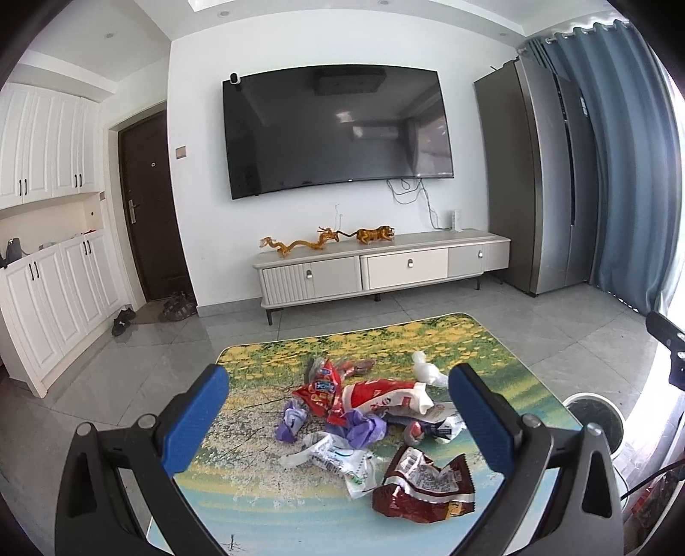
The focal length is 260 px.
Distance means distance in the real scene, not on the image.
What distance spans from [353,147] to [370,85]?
1.625 ft

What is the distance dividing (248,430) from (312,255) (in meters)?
1.27

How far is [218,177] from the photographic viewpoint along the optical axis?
154.4 centimetres

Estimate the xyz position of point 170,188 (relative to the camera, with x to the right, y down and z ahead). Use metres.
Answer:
(-1.603, -0.953, 1.998)

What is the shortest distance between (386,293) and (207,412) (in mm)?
1847

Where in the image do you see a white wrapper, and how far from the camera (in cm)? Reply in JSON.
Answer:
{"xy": [338, 460], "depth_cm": 24.8}

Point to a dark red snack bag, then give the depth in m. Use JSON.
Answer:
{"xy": [424, 481], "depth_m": 0.227}

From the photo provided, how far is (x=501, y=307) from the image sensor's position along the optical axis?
147.9 cm

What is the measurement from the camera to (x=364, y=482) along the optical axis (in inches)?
9.36

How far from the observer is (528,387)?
322 millimetres

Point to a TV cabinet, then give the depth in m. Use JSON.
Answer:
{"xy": [381, 267], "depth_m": 1.593}

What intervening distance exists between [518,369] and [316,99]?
69.66 inches

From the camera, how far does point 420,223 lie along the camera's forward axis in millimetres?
1840

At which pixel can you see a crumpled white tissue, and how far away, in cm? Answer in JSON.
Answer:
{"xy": [424, 367], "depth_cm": 38.9}

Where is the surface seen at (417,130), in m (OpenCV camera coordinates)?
(0.545, -1.098, 1.527)

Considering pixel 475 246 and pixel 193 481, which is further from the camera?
pixel 475 246

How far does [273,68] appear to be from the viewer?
51.85 inches

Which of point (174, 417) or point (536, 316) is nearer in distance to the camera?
point (174, 417)

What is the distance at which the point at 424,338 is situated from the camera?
52.2cm

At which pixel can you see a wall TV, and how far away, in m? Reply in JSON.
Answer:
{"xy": [338, 128], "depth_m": 1.477}

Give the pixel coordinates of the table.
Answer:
[257, 526]

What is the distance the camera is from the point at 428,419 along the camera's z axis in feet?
0.94

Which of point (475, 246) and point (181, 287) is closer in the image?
point (475, 246)
